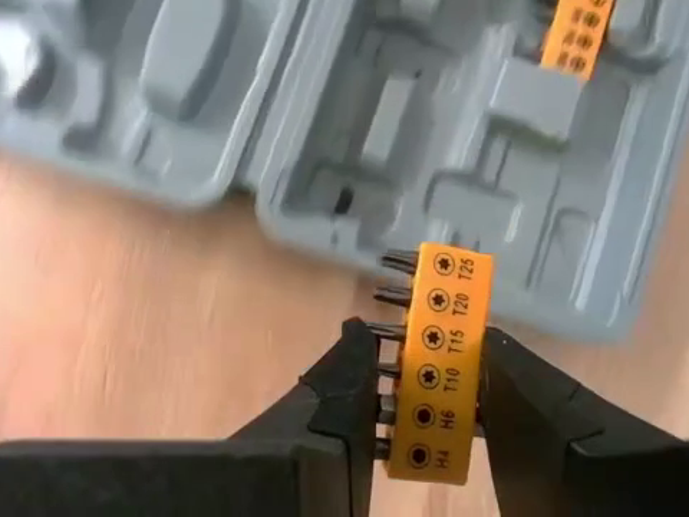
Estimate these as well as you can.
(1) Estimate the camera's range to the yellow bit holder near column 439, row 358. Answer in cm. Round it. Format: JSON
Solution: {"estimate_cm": 9}
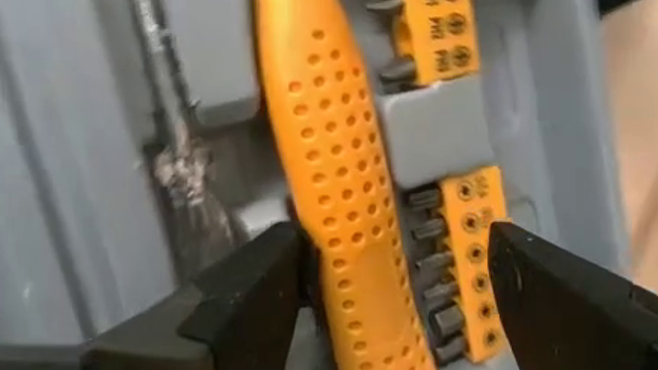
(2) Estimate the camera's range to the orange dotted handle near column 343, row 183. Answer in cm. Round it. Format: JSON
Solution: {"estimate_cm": 9}
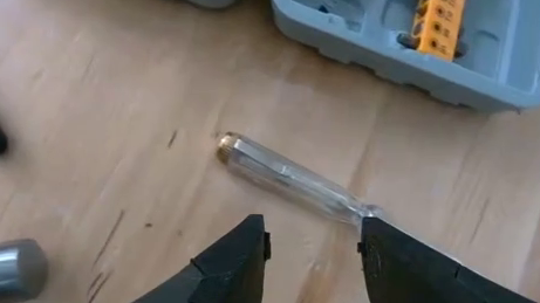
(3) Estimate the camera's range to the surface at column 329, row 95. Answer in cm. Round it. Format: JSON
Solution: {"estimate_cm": 16}
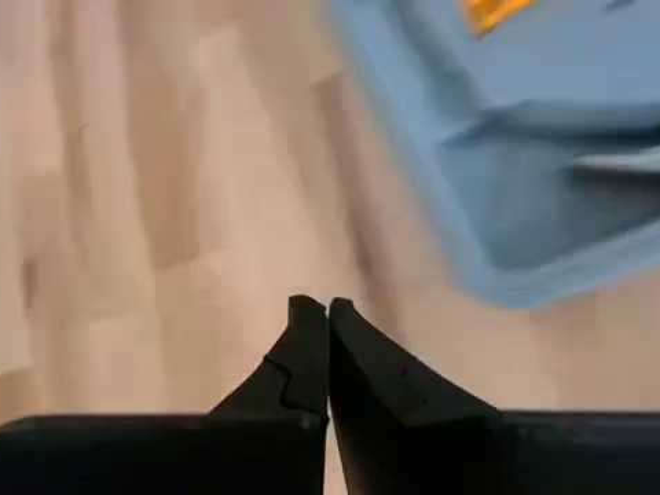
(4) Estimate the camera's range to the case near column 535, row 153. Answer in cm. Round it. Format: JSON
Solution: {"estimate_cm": 13}
